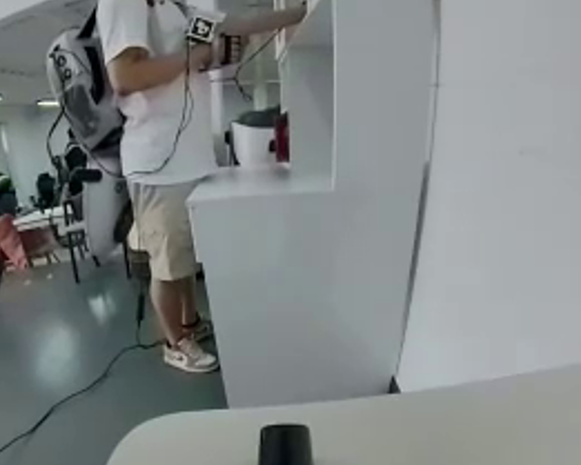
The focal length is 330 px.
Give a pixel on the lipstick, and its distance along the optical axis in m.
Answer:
(286, 463), 0.098 m

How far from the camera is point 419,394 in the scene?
0.495 feet

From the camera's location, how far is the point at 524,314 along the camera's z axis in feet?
1.586

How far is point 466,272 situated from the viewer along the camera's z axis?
0.680 meters

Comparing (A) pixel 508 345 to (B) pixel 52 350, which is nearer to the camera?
(A) pixel 508 345

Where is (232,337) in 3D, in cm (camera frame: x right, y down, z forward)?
(-17.0, 29.6, 93.0)

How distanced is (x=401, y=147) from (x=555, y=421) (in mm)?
803

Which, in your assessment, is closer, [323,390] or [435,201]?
[435,201]

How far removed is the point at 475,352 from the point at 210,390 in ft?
3.263

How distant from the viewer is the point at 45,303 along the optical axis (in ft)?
6.685

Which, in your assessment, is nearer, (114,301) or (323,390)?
(323,390)

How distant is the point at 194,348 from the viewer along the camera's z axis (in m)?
1.339

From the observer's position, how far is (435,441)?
0.121m

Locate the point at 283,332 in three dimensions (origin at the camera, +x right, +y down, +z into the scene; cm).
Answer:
(-2.1, 29.0, 95.3)

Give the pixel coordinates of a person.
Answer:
(156, 103)

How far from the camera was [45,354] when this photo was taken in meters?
1.450

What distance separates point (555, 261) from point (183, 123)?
1005mm

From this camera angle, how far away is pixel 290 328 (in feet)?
3.126

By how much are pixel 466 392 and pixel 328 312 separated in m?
0.820
